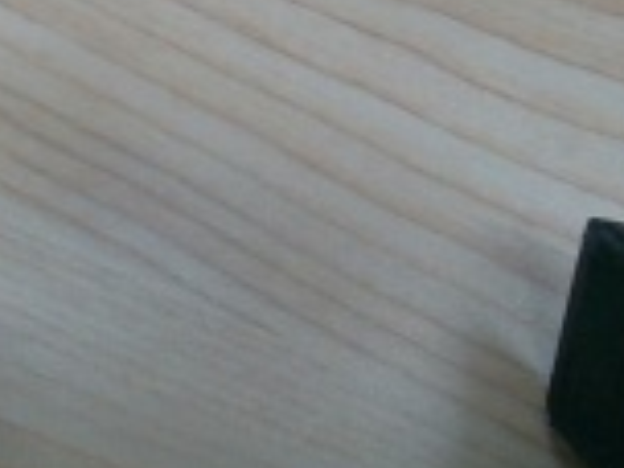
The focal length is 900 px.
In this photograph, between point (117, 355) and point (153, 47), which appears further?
point (153, 47)

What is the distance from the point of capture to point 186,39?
12.4cm

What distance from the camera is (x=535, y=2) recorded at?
0.138 m

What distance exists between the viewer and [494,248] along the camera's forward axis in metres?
0.117

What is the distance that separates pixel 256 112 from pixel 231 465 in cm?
4.7

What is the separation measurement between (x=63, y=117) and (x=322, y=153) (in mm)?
34

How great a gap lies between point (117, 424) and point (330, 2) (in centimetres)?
6.8

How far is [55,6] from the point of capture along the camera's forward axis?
0.402 ft

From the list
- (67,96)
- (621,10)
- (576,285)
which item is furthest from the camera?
(621,10)

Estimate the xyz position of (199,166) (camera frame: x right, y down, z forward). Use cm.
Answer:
(-1.5, -0.9, 11.5)

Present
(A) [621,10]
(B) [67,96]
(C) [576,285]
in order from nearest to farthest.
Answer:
(C) [576,285] < (B) [67,96] < (A) [621,10]

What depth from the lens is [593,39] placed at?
13.6 cm

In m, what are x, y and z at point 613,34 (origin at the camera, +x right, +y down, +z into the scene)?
(0.041, -0.028, 0.137)

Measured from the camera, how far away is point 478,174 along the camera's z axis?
0.400 feet

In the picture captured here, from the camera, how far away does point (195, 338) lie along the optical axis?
104 millimetres

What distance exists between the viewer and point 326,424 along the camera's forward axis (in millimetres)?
103

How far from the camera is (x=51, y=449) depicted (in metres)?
0.095

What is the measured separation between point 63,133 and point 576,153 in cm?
6.7

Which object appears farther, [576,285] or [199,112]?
[199,112]

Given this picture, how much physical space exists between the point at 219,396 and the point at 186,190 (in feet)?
0.088

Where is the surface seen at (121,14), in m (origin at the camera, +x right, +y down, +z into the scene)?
(-0.027, -0.031, 0.124)

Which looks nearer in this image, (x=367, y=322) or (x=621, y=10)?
(x=367, y=322)

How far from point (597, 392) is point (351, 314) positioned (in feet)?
0.094
